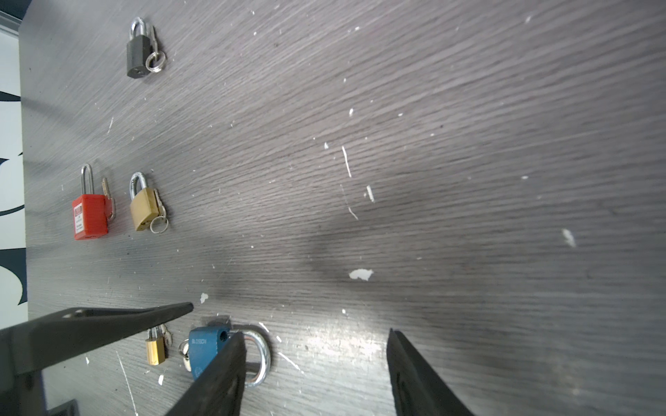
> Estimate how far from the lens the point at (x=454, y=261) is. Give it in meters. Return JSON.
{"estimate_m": 0.102}
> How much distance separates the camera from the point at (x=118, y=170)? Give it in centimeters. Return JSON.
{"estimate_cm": 26.8}
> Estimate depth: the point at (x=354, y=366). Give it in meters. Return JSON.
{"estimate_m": 0.124}
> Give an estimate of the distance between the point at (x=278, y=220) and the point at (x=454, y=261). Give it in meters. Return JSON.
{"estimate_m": 0.100}
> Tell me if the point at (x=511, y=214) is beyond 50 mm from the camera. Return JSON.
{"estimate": true}
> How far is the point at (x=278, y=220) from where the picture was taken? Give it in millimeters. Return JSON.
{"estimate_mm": 151}
